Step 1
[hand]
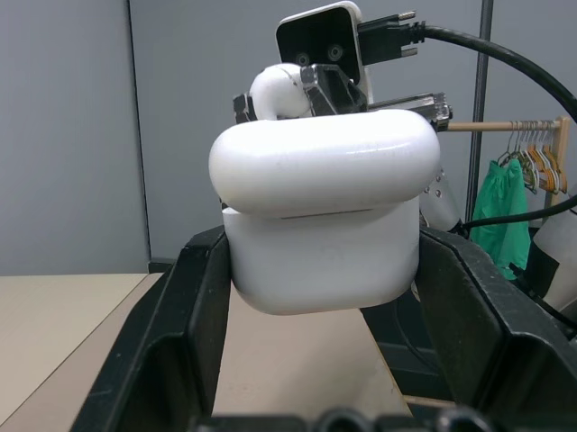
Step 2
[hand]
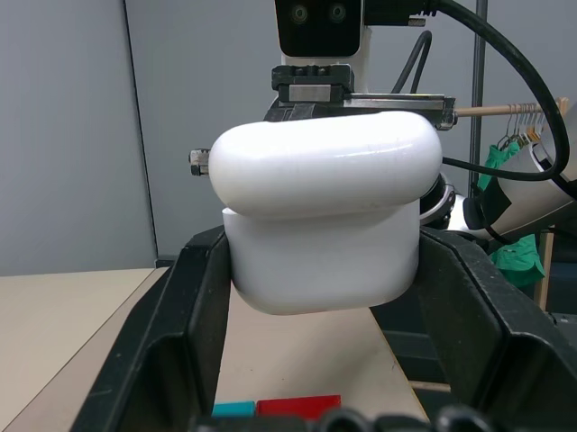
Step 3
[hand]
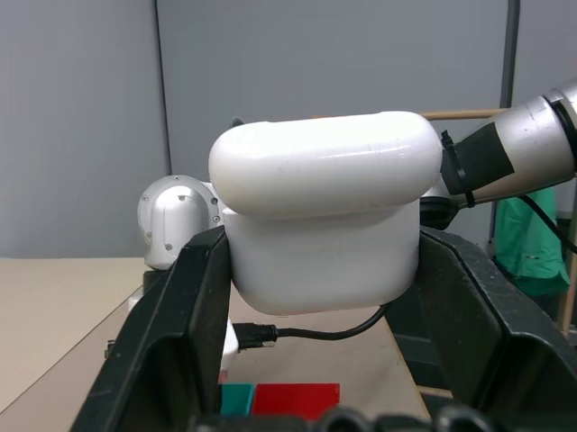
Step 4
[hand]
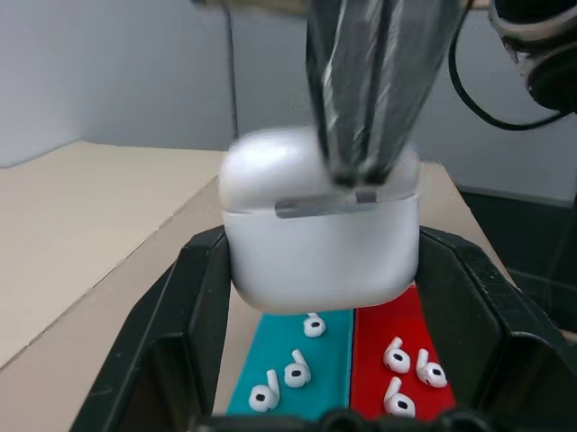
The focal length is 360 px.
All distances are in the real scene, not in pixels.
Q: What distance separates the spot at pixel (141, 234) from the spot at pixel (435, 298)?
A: 0.414 meters.
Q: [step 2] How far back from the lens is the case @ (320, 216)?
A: 0.084 meters.
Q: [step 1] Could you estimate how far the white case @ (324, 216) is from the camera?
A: 0.087 meters.
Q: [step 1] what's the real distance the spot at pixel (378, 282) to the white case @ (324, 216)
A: 0.022 meters.
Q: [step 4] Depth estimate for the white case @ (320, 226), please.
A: 0.085 meters.
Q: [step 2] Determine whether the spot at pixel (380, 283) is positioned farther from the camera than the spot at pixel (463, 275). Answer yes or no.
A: Yes.
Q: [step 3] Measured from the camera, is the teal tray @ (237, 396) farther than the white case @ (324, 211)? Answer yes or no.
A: Yes.
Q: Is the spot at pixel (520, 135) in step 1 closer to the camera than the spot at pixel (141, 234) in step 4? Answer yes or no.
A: No.
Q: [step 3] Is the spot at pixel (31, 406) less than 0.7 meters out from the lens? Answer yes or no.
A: Yes.
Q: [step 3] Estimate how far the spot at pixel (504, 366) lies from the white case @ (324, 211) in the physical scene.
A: 0.045 meters.
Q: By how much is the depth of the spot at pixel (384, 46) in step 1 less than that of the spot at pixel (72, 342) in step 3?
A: 0.234 meters.
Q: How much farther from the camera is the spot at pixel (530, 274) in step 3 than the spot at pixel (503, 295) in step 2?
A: 0.877 meters.
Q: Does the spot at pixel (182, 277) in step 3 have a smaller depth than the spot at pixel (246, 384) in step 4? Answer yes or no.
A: Yes.
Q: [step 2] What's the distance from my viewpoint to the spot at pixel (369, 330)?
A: 0.435 meters.
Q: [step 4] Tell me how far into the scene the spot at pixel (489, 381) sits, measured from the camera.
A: 0.063 meters.
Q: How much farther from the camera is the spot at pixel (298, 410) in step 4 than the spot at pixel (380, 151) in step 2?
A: 0.140 meters.
